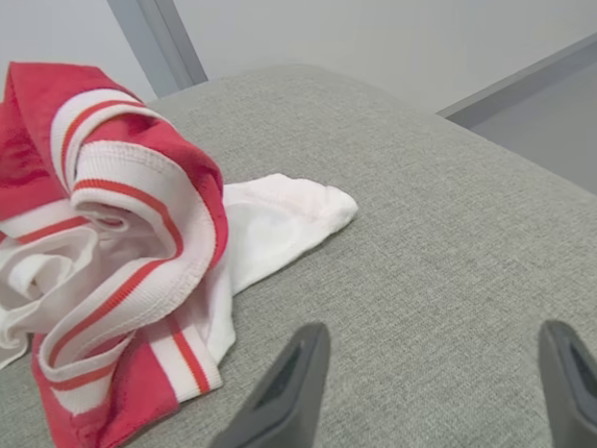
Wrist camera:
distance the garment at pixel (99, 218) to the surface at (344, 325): 3.7 inches
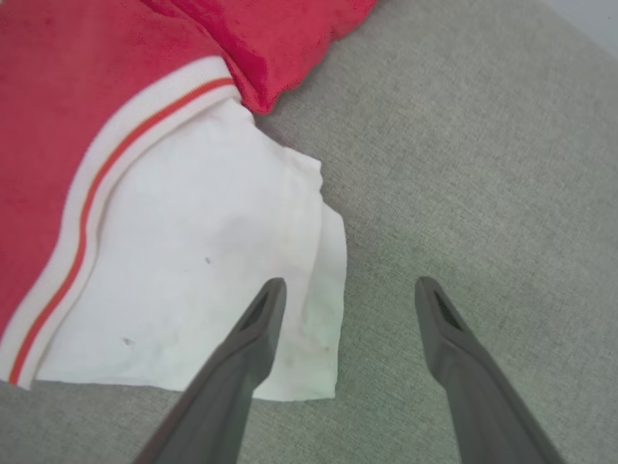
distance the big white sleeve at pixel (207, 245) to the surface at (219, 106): 2.3 inches
